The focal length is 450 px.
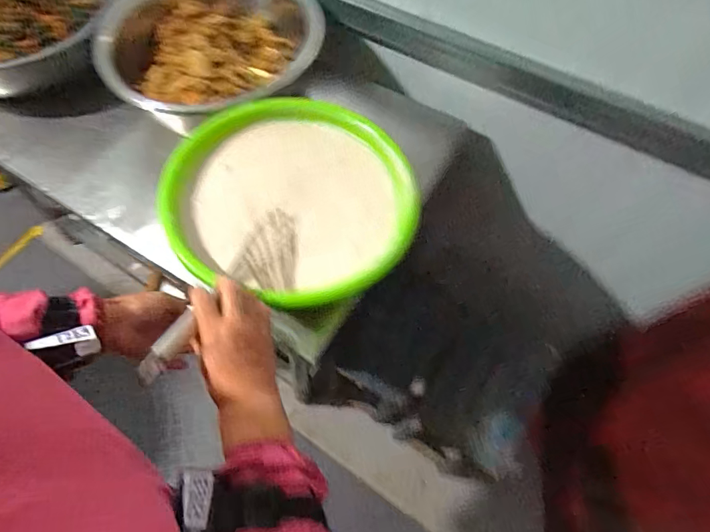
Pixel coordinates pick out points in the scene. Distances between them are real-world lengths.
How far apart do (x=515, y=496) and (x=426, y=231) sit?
72.5 centimetres

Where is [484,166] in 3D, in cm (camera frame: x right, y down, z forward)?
(26.5, -20.9, 97.5)

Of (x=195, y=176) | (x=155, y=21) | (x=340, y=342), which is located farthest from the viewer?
(x=340, y=342)

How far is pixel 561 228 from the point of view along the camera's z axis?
1017 mm

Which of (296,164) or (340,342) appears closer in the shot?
(296,164)

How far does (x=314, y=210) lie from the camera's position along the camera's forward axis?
2.386 feet

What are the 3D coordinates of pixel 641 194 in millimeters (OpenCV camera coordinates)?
(518, -132, 893)

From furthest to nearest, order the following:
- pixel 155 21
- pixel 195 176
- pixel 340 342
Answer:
1. pixel 340 342
2. pixel 155 21
3. pixel 195 176

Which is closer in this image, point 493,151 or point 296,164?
point 296,164

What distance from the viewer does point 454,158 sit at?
37.81 inches

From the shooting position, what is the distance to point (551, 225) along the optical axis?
1021 millimetres

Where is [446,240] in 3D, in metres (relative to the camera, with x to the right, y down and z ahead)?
(0.210, -0.060, 1.090)

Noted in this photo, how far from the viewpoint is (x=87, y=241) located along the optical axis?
1382 millimetres

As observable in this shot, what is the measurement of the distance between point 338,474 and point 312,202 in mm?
885

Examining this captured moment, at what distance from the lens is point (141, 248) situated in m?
0.75

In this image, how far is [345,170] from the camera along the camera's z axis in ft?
2.38

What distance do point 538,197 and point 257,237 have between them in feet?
2.10

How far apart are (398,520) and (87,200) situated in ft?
3.66

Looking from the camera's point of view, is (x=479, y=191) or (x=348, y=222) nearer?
(x=348, y=222)

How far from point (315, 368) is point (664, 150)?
2.894 ft

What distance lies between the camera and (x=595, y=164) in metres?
0.89

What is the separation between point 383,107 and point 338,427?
0.89 meters

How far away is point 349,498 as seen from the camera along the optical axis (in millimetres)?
1251
